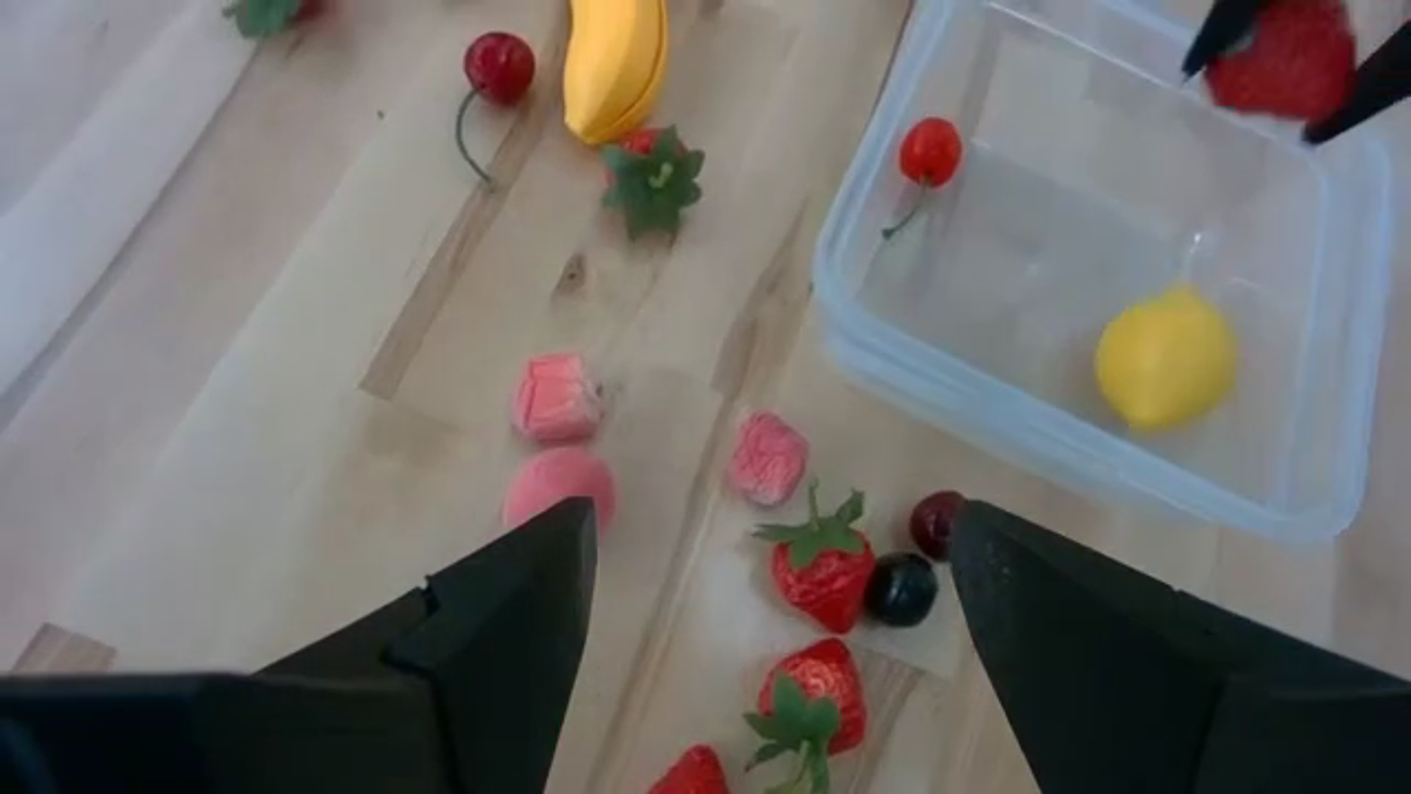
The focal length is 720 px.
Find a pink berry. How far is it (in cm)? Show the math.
Pixel: (772, 448)
Edge pixels: (741, 491), (791, 429)
Span in the image = √((791 - 741)² + (491 - 429)²) = 80 px
Physical span ≈ 2.6 cm
Distance from the camera = focal length × physical span / span in the image = 720 × 2.6 / 80 = 23.4 cm
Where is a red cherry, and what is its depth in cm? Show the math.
Pixel: (933, 514)
Edge pixels: (924, 552), (942, 493)
Span in the image = √((942 - 924)² + (552 - 493)²) = 62 px
Physical span ≈ 2.0 cm
Distance from the camera = focal length × physical span / span in the image = 720 × 2.0 / 62 = 23.2 cm
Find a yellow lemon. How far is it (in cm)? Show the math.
Pixel: (1169, 349)
Edge pixels: (1137, 303), (1194, 416)
Span in the image = √((1194 - 1137)² + (416 - 303)²) = 127 px
Physical span ≈ 4.3 cm
Distance from the camera = focal length × physical span / span in the image = 720 × 4.3 / 127 = 24.4 cm
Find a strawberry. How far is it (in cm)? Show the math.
Pixel: (825, 561)
Edge pixels: (783, 596), (858, 531)
Span in the image = √((858 - 783)² + (596 - 531)²) = 99 px
Physical span ≈ 3.0 cm
Distance from the camera = focal length × physical span / span in the image = 720 × 3.0 / 99 = 21.8 cm
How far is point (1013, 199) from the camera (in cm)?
29.9
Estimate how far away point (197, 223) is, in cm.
24.6
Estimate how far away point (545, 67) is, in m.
0.285
